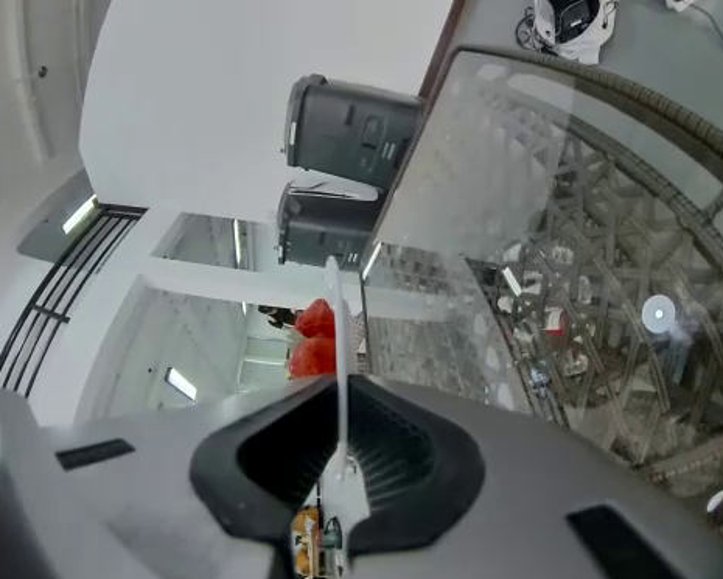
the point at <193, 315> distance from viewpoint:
3.0 meters
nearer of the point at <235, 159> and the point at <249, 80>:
The point at <249, 80>
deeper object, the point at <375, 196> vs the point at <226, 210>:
The point at <226, 210>
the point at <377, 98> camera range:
1.0 meters
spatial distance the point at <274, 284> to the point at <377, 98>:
1.6 meters
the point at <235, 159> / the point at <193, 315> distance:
2.4 meters
